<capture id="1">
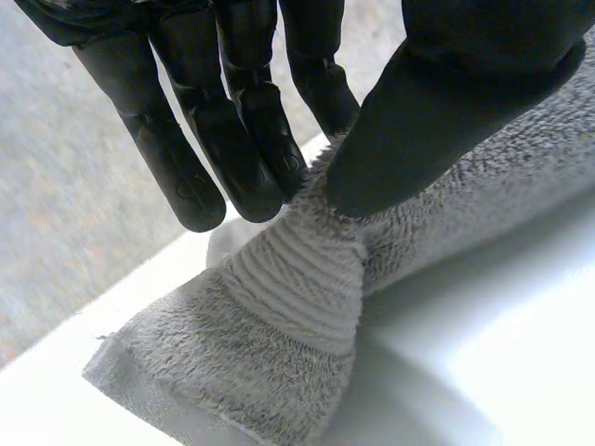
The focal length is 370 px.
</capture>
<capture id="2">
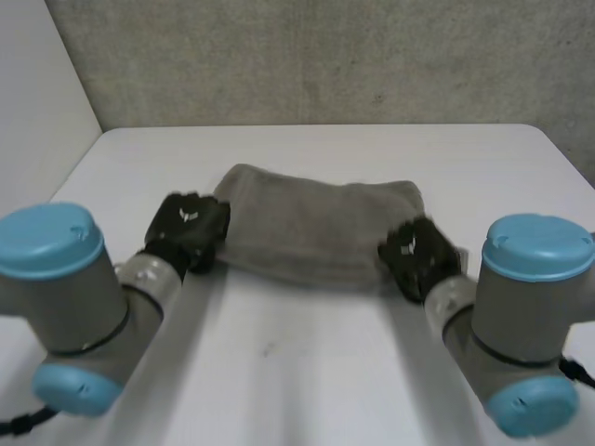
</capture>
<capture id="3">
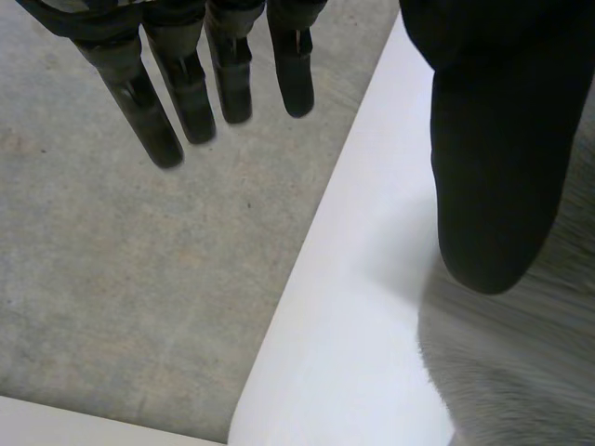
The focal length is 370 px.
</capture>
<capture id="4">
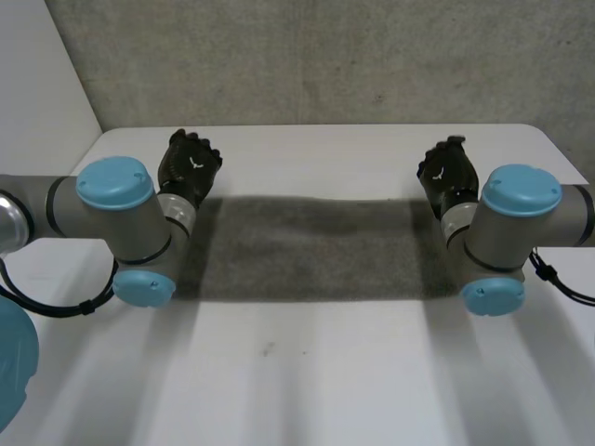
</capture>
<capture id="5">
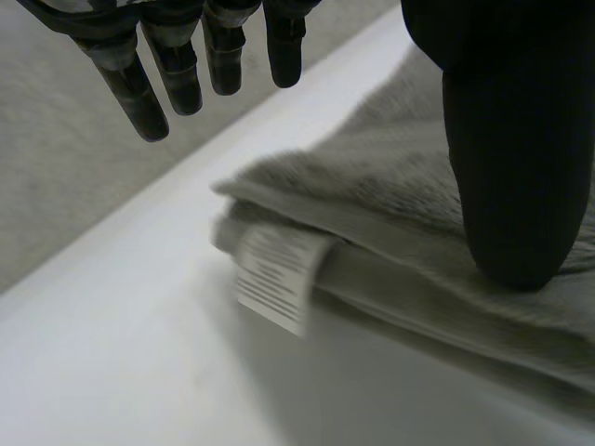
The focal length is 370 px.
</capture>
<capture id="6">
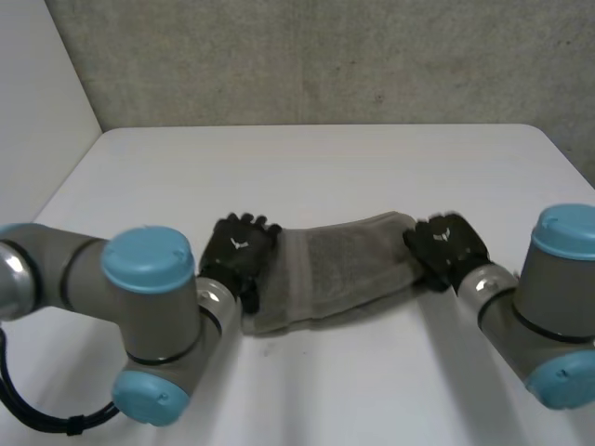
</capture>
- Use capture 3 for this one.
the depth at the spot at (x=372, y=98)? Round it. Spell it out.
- Fifty-three centimetres.
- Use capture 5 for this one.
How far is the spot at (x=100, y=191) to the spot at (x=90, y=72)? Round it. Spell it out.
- Eighteen centimetres.
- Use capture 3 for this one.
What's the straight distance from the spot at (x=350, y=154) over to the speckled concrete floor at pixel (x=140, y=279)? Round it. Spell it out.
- Thirty-five centimetres.
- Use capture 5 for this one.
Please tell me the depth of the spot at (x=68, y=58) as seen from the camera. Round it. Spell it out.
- Fifty-three centimetres.
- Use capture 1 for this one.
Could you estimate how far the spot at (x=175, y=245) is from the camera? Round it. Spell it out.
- Sixty-three centimetres.
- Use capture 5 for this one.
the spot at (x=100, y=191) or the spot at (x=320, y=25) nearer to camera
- The spot at (x=100, y=191).
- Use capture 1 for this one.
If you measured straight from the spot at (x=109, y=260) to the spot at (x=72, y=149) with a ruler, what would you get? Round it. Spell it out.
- Nineteen centimetres.
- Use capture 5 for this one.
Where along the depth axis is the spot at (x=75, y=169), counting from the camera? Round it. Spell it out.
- Fifty-seven centimetres.
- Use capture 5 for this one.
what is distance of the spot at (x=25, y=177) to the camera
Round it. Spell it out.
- Fifty-four centimetres.
